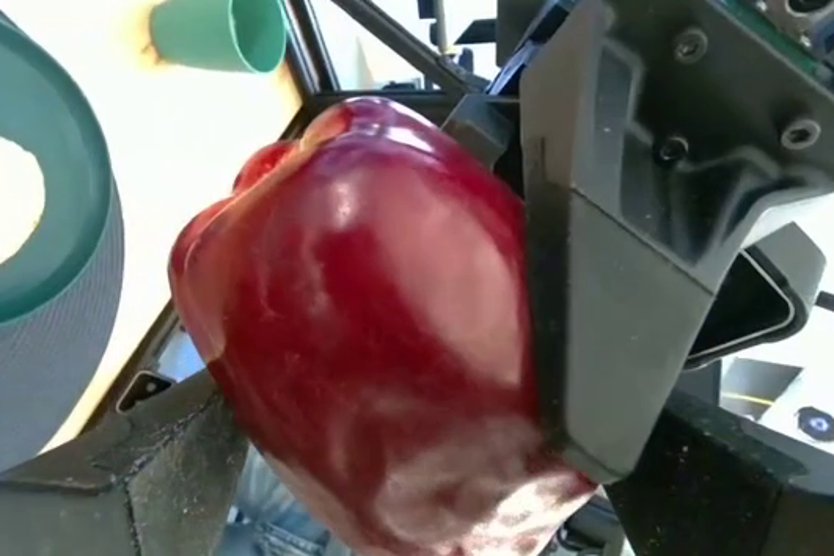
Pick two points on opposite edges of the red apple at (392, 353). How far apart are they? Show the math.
Physical span ~ 5.2 cm
Opposite edges: (247, 435), (524, 280)
Span in pixels = sqrt((524 - 247)**2 + (435 - 280)**2) = 317 px
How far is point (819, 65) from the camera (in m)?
0.086
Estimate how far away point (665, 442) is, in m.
0.076
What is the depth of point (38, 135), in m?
0.357
